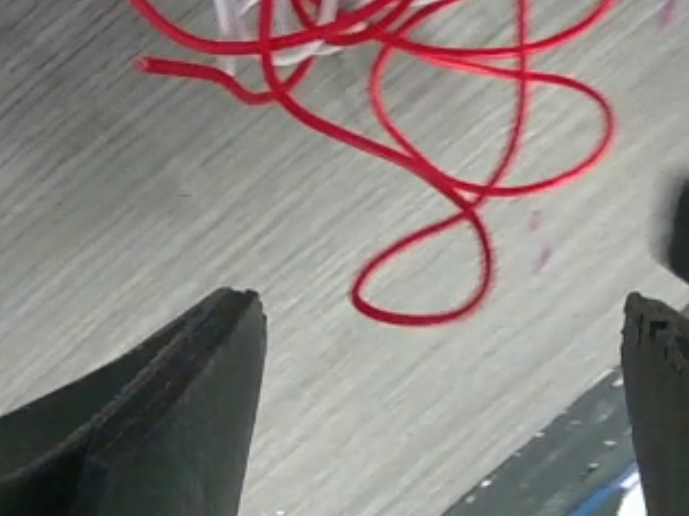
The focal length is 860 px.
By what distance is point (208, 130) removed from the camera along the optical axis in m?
0.164

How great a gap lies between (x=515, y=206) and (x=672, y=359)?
104 millimetres

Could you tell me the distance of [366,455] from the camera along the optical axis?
0.808 feet

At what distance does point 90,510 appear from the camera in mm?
83

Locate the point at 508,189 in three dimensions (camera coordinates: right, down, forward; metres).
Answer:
(0.039, -0.017, 0.202)

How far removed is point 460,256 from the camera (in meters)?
0.213

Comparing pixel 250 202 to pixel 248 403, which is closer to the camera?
pixel 248 403

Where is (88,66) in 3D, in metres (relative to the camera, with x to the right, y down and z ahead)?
(-0.042, -0.032, 0.148)

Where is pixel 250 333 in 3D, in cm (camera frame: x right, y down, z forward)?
(-1.5, 1.2, 14.2)

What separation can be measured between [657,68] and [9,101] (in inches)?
5.67

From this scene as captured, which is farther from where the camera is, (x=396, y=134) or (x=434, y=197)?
(x=434, y=197)

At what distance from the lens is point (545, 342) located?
0.250 metres

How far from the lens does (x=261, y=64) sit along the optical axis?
159 mm

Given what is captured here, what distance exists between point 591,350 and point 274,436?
0.339 feet

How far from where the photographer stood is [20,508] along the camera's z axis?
0.230ft

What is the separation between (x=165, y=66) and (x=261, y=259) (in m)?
0.051

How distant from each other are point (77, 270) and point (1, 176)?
0.025 meters

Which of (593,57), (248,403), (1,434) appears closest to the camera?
(1,434)

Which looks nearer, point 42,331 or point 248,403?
point 248,403

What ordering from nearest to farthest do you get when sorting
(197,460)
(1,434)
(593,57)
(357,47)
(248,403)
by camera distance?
(1,434) → (197,460) → (248,403) → (357,47) → (593,57)

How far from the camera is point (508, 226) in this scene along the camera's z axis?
214mm

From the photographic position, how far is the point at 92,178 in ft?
0.528

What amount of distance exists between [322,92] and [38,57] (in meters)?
0.052
